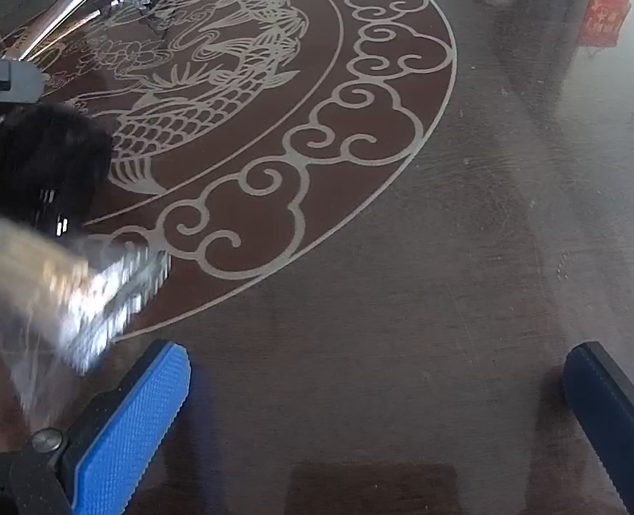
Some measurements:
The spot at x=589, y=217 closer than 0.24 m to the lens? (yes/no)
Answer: yes
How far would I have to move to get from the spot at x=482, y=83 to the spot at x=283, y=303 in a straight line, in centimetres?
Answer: approximately 12.9 cm
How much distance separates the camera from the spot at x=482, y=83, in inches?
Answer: approximately 6.9 in
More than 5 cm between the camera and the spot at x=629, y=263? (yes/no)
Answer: yes
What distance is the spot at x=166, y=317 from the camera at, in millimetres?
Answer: approximately 132 mm
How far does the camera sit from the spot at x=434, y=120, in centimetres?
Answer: approximately 16.5 cm
